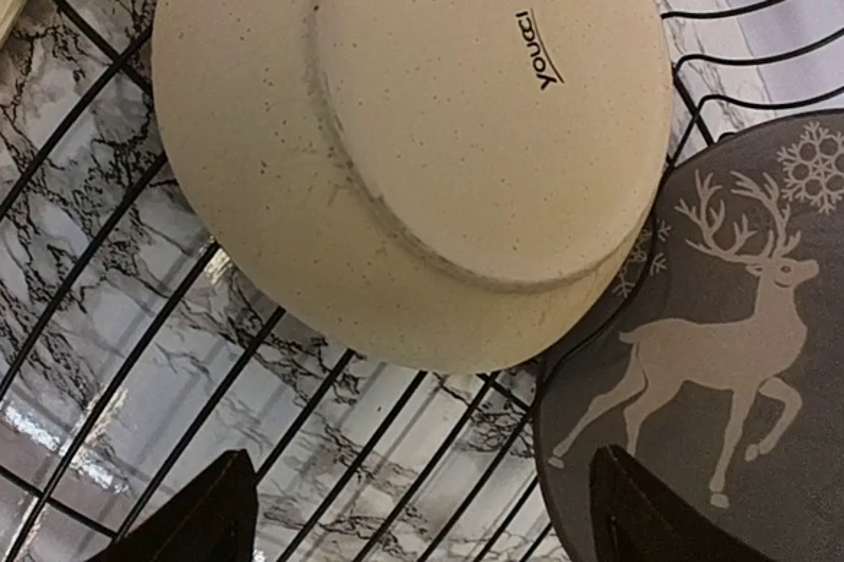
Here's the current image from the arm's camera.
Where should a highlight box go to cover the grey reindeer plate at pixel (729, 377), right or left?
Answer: Right.
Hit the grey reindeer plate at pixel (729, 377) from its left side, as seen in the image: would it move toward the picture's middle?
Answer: No.
